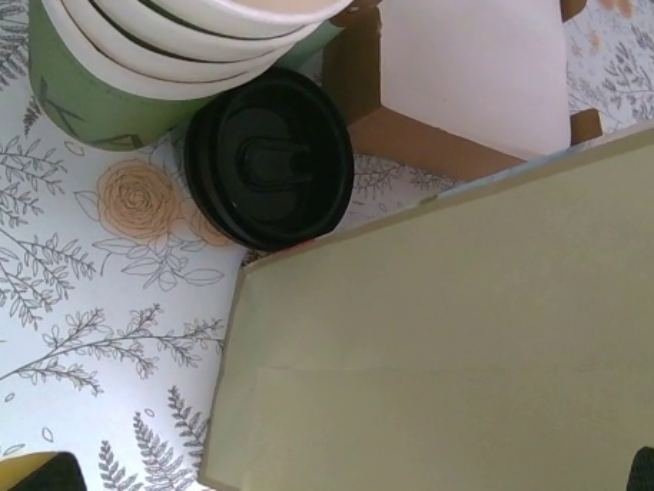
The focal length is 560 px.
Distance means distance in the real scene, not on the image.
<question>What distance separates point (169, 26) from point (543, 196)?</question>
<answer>0.107 meters.</answer>
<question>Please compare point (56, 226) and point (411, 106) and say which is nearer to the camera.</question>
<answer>Point (56, 226).</answer>
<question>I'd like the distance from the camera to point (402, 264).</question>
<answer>0.185 meters.</answer>
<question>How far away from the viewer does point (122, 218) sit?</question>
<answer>0.268 meters.</answer>
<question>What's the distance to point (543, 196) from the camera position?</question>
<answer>0.146 meters.</answer>
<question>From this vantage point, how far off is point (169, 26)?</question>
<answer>0.147 meters.</answer>
